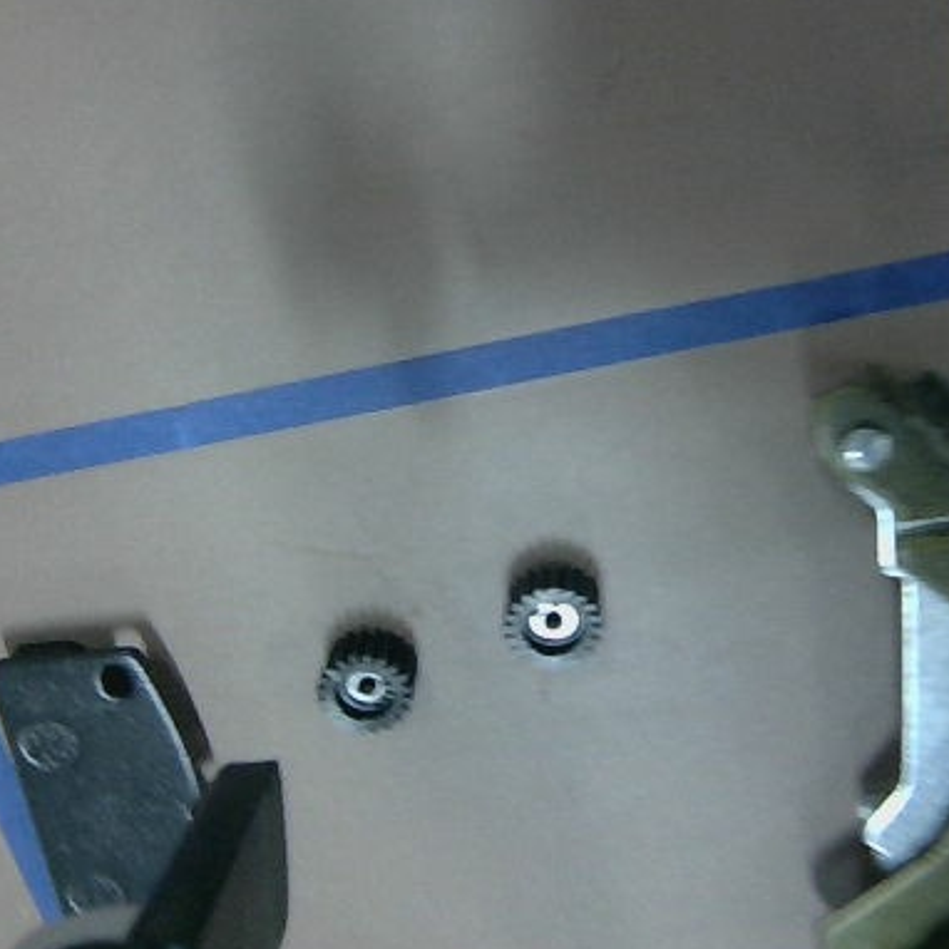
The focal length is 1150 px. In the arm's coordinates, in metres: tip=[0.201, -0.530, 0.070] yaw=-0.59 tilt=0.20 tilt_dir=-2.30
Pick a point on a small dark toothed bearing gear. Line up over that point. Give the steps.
Small dark toothed bearing gear: at (368, 674)
Spot straight below the gripper: (610, 515)
Gap right in the picture ~ -0.053 m
Gap up in the picture ~ -0.034 m
Picture right, in the arm's axes = (cos(yaw), sin(yaw)) = (cos(-0.59), sin(-0.59)) = (0.831, -0.556)
Picture up, in the arm's axes = (-sin(yaw), cos(yaw)) = (0.556, 0.831)
Move = gap right * picture right + gap up * picture up = -0.053 * (0.831, -0.556) + (-0.034) * (0.556, 0.831) = (-0.063, 0.001) m
New position = tip + move = (0.201, -0.530) + (-0.063, 0.001) = (0.138, -0.529) m
Distance to move = sqrt((-0.063)**2 + 0.001**2) = 0.063 m
Lined up already (within 0.02 m)? 0.063 >= 0.02, so no
